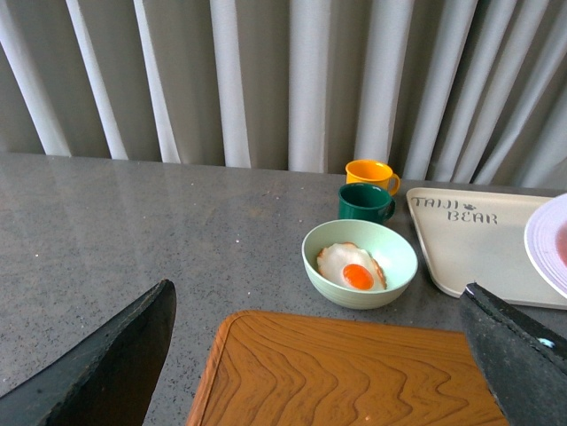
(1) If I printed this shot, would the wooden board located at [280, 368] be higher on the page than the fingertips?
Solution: no
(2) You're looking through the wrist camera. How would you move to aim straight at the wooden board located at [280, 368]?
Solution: left: 0.011 m, then down: 0.213 m
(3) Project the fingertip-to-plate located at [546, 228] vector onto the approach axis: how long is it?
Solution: about 0.254 m
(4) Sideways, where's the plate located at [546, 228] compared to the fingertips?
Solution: right: 0.285 m
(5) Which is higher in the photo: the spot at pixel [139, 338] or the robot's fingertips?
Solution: the robot's fingertips
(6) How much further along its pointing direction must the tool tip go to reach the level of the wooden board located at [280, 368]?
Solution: about 0.135 m
